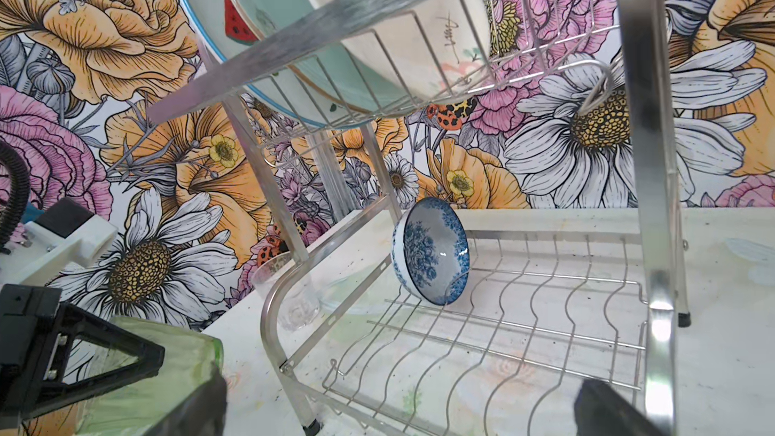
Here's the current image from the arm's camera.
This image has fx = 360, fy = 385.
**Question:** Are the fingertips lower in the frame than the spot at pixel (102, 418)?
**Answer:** no

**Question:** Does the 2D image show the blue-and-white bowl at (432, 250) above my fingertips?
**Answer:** yes

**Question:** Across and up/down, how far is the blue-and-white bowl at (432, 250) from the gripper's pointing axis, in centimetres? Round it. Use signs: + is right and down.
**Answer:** (+5, +19)

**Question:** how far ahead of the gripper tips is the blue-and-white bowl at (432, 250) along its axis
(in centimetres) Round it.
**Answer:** 33

